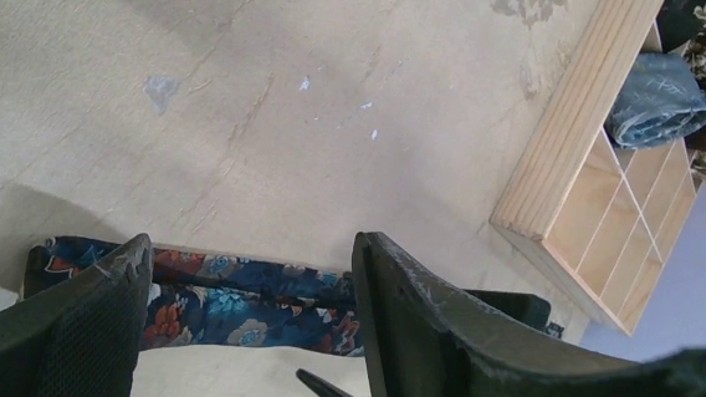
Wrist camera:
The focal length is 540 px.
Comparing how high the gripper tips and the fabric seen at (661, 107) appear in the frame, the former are lower.
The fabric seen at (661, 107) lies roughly 45 centimetres from the fingertips.
